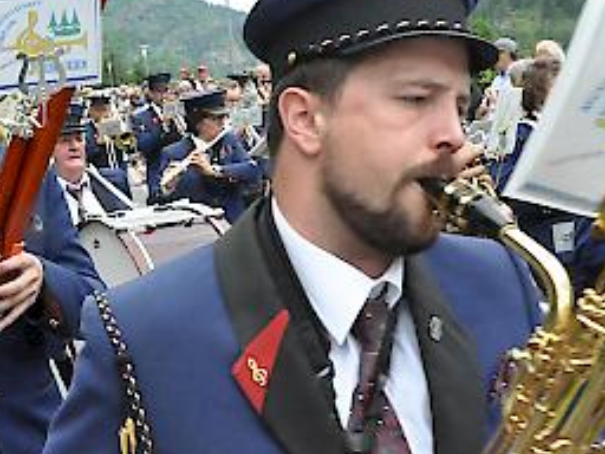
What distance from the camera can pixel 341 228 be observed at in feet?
6.79

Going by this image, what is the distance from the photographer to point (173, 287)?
2.05m

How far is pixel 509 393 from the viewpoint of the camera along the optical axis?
187cm

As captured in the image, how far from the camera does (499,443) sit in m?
1.83

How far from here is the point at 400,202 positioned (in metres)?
2.03

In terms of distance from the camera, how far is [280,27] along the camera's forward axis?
7.12 feet

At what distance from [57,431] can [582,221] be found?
3.91 m

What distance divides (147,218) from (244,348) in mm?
4994

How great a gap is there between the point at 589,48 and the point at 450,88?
54cm

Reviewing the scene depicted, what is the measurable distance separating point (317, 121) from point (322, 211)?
0.52 feet

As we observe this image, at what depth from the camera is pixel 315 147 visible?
210 centimetres

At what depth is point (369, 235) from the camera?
2030 mm

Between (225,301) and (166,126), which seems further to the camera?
(166,126)

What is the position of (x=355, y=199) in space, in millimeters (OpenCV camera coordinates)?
(86, -44, 2042)

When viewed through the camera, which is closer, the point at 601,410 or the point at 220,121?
the point at 601,410

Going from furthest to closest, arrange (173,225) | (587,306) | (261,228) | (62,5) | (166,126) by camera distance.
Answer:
1. (166,126)
2. (173,225)
3. (62,5)
4. (261,228)
5. (587,306)

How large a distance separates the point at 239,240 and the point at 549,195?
63 centimetres

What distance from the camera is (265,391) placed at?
1.91 meters

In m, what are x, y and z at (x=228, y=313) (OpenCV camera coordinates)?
(-0.12, 0.14, 2.00)

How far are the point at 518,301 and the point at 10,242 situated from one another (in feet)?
4.63

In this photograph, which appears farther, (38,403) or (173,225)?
(173,225)

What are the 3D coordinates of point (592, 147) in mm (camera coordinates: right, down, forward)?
(371, -101, 1638)

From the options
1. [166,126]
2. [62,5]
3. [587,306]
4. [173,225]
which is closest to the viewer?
[587,306]
